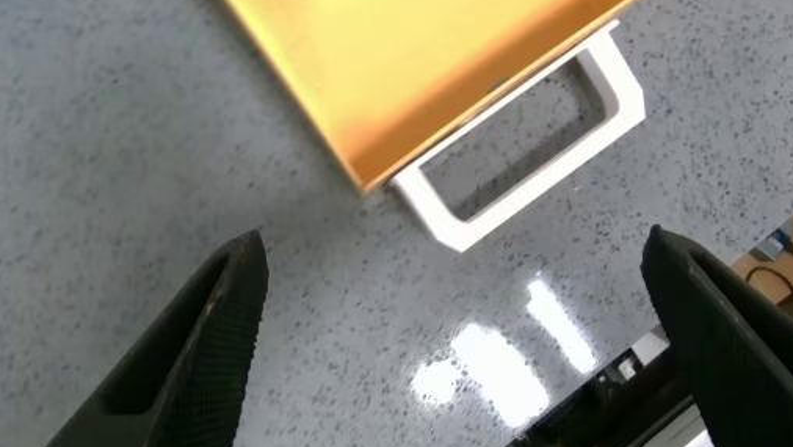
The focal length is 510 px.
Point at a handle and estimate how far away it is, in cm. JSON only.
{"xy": [458, 232], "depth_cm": 28.4}
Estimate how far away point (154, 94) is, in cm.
29.2
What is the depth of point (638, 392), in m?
0.46
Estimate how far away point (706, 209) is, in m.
0.33
